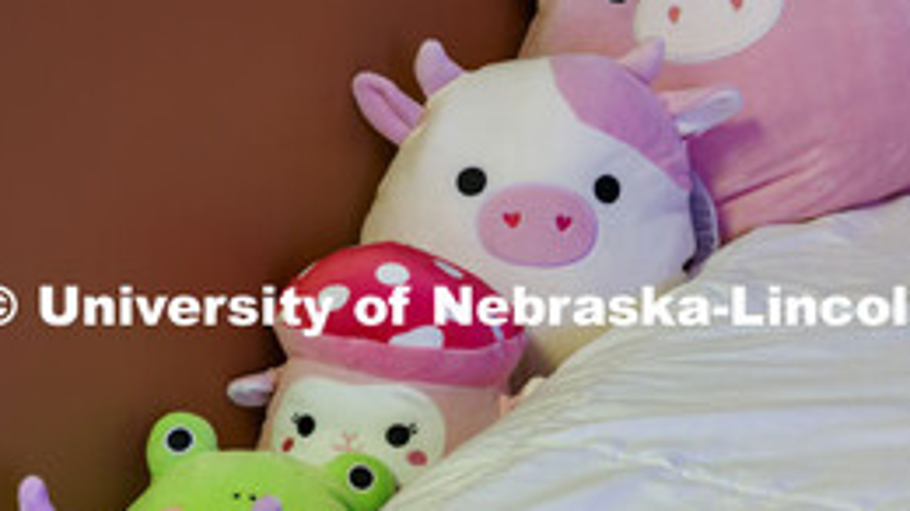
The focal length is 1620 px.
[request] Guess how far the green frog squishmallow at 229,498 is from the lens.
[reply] 1134mm
